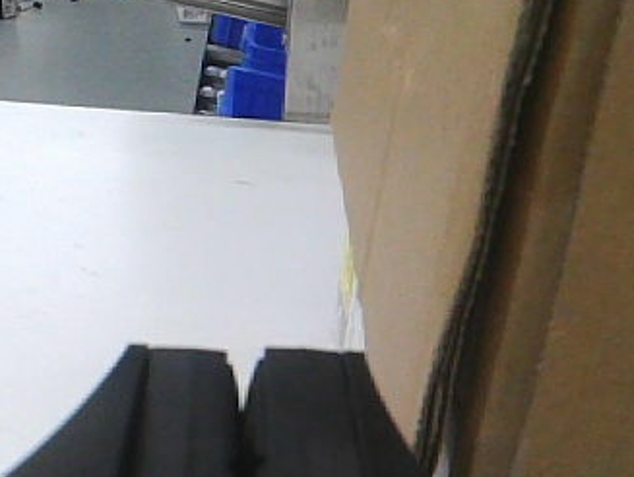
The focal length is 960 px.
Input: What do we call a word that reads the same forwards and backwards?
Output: A word that reads the same both ways is called a palindrome.
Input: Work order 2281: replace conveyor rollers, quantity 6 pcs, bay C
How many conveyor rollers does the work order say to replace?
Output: The work order says to replace 6 conveyor rollers.
Input: What's the distance from my viewpoint to pixel (311, 39)?
Output: roughly 73 cm
Input: i need the depth for pixel (433, 26)
Output: roughly 22 cm
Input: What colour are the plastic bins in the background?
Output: The bins in the background are blue.
Input: Pixel (516, 338) further away than the smooth white table at (12, 291)?
Output: no
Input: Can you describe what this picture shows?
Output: A dark two-fingered gripper is over a white surface next to a large piece of brown cardboard, with blue bins and a grey floor in the background.
